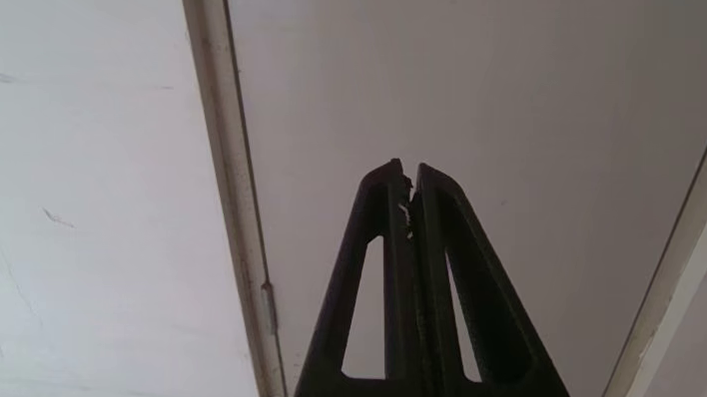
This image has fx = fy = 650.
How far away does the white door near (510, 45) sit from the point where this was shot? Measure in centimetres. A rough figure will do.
64 cm

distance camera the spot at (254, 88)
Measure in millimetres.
706 mm

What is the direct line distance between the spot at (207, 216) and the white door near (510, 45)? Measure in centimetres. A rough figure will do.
40 cm

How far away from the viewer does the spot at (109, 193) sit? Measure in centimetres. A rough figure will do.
78 cm

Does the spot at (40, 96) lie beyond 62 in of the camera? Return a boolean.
False

